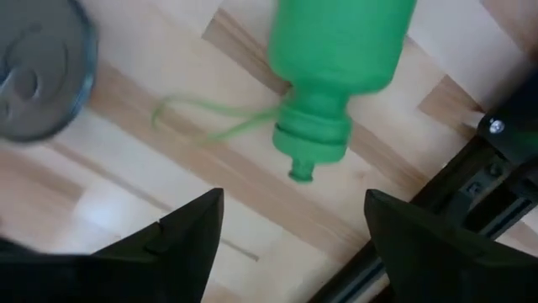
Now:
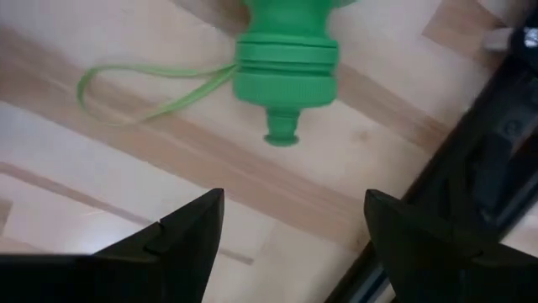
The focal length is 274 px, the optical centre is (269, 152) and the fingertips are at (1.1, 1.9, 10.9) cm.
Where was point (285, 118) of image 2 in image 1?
[305, 166]
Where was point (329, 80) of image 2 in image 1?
[340, 148]
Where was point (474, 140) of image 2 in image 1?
[444, 193]
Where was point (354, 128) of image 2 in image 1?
[355, 169]
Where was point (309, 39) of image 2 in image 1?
[331, 121]
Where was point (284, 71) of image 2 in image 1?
[310, 139]
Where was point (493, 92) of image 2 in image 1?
[464, 158]
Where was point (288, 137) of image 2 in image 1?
[306, 178]
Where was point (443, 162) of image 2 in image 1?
[419, 204]
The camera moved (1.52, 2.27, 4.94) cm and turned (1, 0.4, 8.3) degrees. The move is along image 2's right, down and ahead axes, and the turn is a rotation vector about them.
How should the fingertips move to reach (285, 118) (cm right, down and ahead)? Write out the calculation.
In image 1: (305, 166)
Lens distortion: small
Corrected for the turn = (305, 166) rotated by (-1, -0.4, -8.3) degrees = (305, 166)
Disparity in y = 166 − 118 = 48 px
Pixels from centre = 166 − 152 = 14 px
Depth = (focal length × move down − pixels from centre × move ahead) ÷ disparity = (274 × 2.27 − 14 × 4.94) ÷ 48 = (621.98 − 69.16) ÷ 48 = 552.82 ÷ 48 = 11.5 cm
Right of the camera = (x − centre x) × depth ÷ focal length = (285 − 269) × 11.5 ÷ 274 = 0.7 cm
Down from the camera = (y − centre y) × depth ÷ focal length = (118 − 152) × 11.5 ÷ 274 = -1.4 cm
Offset = (right, down, depth) − fingertips = (0.7, -1.4, 11.5) − (1.1, 1.9, 10.9) = (-0.4, -3.3, 0.6) cm
Is that point where the fingertips would close? no
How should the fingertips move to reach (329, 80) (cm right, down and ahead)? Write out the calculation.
In image 1: (340, 148)
Lens distortion: small
Corrected for the turn = (340, 148) rotated by (-1, -0.4, -8.3) degrees = (337, 143)
Disparity in y = 143 − 80 = 63 px
Pixels from centre = 143 − 152 = -9 px
Depth = (focal length × move down − pixels from centre × move ahead) ÷ disparity = (274 × 2.27 − (-9) × 4.94) ÷ 63 = (621.98 − (-44.46)) ÷ 63 = 666.44 ÷ 63 = 10.6 cm
Right of the camera = (x − centre x) × depth ÷ focal length = (329 − 269) × 10.6 ÷ 274 = 2.3 cm
Down from the camera = (y − centre y) × depth ÷ focal length = (80 − 152) × 10.6 ÷ 274 = -2.8 cm
Offset = (right, down, depth) − fingertips = (2.3, -2.8, 10.6) − (1.1, 1.9, 10.9) = (1.2, -4.7, -0.3) cm
Is that point where the fingertips would close? no
